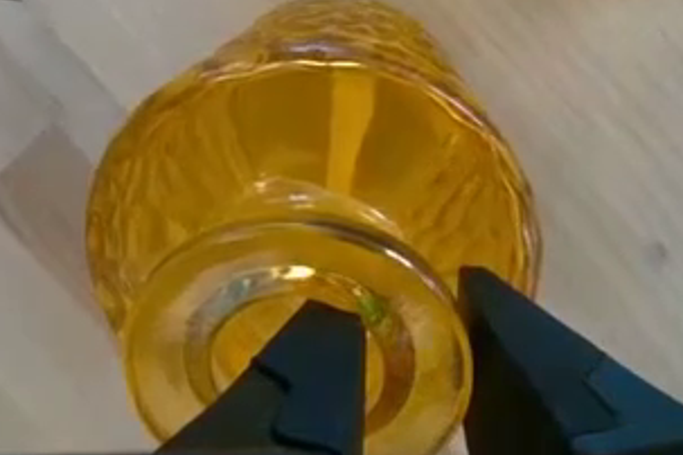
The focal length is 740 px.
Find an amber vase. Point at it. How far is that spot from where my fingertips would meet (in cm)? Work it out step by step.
Where the fingertips would meet: pixel (409, 303), depth ≈ 10.9 cm
Amber vase: pixel (321, 226), depth ≈ 9.0 cm
Ahead = object depth - fingertip depth = 9.0 - 10.9 = -1.9 cm
Right of the fingertips ≈ -1.3 cm
Down from the fingertips ≈ -1.3 cm
Straight-line distance = √(ahead² + right² + down²) = √((-1.9)² + (-1.3)² + (-1.3)²) = 2.6 cm
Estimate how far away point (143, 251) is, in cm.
11.0
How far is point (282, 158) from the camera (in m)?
0.10
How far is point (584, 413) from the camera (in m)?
0.06
